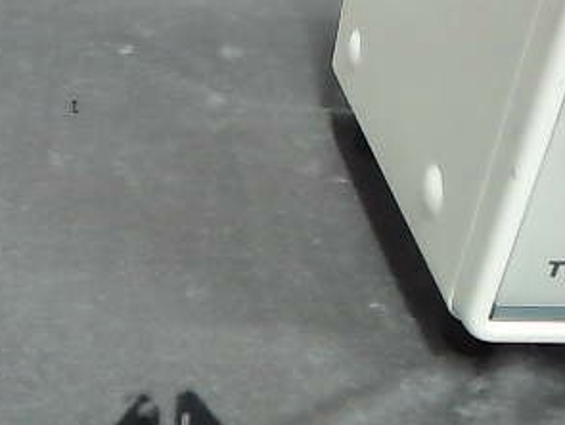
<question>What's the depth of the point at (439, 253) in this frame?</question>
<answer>0.305 m</answer>
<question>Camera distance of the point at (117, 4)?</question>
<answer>0.573 m</answer>
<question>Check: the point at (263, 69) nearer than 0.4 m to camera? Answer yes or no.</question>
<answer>no</answer>
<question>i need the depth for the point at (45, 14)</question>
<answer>0.547 m</answer>
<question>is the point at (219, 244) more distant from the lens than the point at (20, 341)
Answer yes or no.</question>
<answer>yes</answer>
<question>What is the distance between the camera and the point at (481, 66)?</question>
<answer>0.275 m</answer>
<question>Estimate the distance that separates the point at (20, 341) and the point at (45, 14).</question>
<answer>0.313 m</answer>
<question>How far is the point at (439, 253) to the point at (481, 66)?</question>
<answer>0.066 m</answer>
